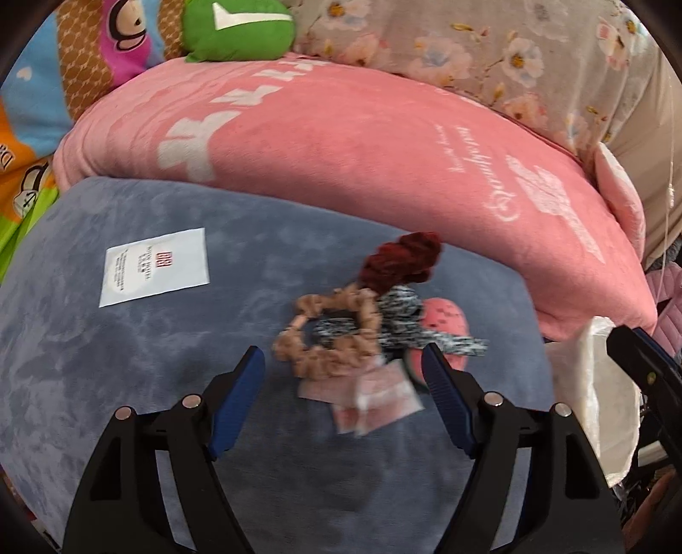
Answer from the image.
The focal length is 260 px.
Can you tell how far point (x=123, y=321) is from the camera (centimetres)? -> 16.0cm.
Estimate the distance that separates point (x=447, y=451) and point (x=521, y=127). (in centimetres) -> I get 102.4cm.
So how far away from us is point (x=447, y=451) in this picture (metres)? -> Close to 0.154m.
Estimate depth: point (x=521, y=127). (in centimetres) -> I'd say 67.0cm.
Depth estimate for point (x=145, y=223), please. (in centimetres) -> Approximately 21.8cm.
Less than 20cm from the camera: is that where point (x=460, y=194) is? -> No.
